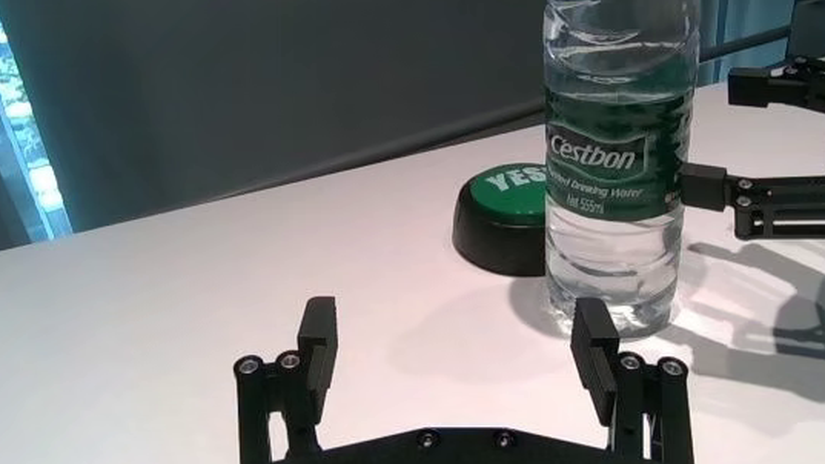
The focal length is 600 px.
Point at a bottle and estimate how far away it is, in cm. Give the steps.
Location: (621, 13)
Edges: (544, 61), (696, 67)
Size in the image = √((696 − 544)² + (67 − 61)²) = 152 px
Physical size ≈ 5.7 cm
Depth = focal length × physical size ÷ size in the image = 600 × 5.7 ÷ 152 = 22.5 cm
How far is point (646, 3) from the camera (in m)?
0.215
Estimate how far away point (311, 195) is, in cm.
44.8
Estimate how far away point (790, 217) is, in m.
0.222
